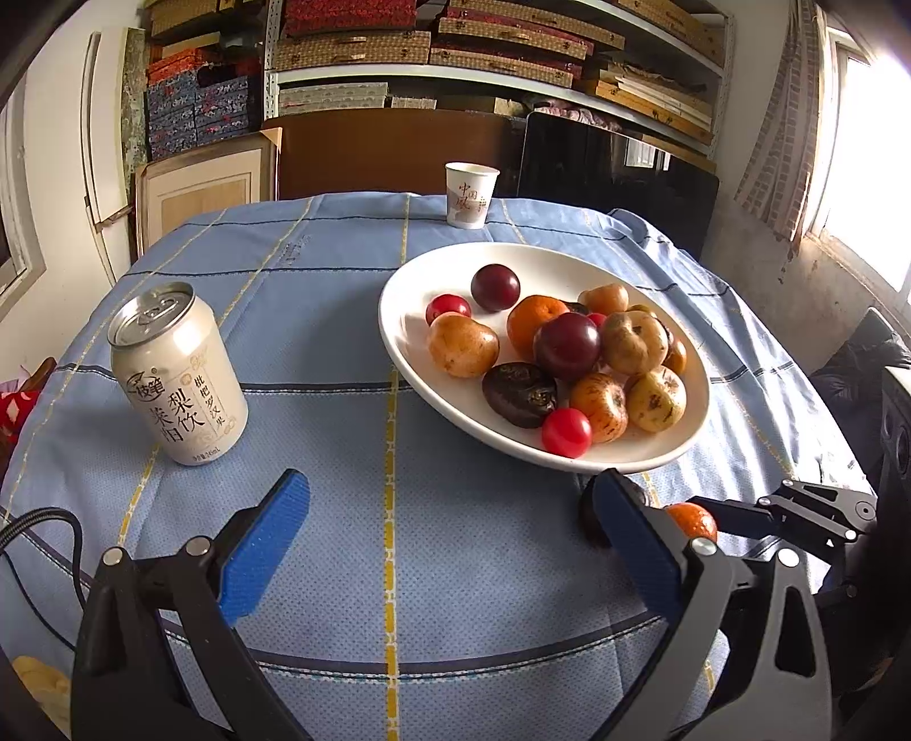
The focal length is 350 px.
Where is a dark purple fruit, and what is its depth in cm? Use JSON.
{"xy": [495, 284], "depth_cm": 26.7}
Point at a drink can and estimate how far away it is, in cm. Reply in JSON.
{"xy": [169, 358], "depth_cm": 11.8}
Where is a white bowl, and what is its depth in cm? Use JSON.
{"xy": [447, 268], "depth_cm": 29.7}
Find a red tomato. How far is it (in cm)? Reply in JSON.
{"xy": [567, 428], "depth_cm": 16.9}
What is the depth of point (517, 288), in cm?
27.4
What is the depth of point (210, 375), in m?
0.143
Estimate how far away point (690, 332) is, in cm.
32.8
